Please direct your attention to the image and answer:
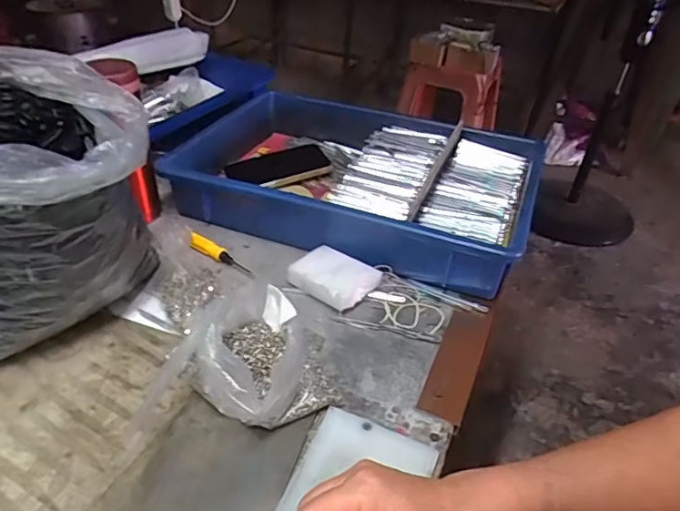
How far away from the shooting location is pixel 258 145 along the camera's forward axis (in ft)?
2.618

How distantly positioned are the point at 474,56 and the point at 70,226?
1.348 meters

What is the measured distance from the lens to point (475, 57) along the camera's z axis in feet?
4.824

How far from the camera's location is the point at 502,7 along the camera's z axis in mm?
1410

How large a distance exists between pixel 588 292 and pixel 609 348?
180 mm

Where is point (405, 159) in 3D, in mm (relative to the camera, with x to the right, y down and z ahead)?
(86, -125, 672)

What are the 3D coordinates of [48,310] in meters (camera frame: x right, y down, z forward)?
(-0.238, 0.045, 0.419)

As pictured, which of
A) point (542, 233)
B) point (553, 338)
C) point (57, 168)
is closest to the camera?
point (57, 168)

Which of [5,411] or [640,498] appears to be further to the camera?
[5,411]

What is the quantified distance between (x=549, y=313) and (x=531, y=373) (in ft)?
0.640

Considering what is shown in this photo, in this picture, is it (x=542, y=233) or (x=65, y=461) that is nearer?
(x=65, y=461)

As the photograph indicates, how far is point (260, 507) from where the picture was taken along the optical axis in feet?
1.202

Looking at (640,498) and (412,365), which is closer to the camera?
(640,498)

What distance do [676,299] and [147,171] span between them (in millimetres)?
1389

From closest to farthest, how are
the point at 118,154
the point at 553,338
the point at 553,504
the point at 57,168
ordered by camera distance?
the point at 553,504, the point at 57,168, the point at 118,154, the point at 553,338

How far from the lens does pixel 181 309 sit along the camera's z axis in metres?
0.497

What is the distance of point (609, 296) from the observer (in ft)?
4.643

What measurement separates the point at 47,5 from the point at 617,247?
2.206 m

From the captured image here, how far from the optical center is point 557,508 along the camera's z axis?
0.313 m

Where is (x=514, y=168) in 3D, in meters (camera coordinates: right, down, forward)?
(0.225, -0.111, 0.664)

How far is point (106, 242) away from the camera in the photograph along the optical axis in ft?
1.389

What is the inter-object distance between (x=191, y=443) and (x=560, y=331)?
46.48 inches

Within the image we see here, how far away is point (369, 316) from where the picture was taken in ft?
1.712
